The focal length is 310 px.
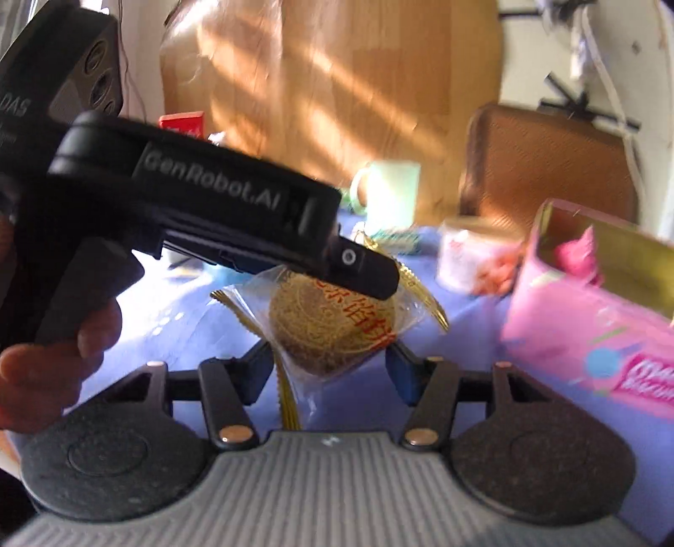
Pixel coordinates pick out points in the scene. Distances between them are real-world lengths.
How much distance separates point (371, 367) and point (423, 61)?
508 millimetres

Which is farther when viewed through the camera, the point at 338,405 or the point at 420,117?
the point at 420,117

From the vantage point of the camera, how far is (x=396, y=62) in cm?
45.5

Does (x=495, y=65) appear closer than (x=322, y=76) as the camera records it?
Yes

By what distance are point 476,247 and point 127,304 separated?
12.63 inches

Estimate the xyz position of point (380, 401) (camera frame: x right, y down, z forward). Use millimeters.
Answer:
(28, 74, 163)

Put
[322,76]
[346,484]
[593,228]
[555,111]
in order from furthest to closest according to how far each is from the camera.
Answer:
[322,76]
[555,111]
[593,228]
[346,484]

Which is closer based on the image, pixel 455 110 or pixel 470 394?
pixel 470 394

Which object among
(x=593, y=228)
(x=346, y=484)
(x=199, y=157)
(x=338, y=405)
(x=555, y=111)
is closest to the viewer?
(x=346, y=484)

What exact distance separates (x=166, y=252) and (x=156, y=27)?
2.407 feet

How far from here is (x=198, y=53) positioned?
1.831 feet

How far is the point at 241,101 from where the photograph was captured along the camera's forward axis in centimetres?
59.3

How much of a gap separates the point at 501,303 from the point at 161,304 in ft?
1.00

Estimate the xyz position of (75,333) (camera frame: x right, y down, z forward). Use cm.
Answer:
(-10.4, 2.6, 9.5)

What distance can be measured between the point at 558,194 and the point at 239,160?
0.54 metres

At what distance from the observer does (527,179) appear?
42.8cm

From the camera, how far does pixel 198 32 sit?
531mm

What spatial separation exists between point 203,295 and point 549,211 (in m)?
0.45

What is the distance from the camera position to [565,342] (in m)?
0.16

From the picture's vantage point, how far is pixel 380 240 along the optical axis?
1.123 feet

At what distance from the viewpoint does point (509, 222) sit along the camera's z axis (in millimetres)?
461

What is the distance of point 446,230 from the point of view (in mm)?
276

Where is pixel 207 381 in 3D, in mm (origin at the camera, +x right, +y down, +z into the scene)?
(-34, 31, 78)
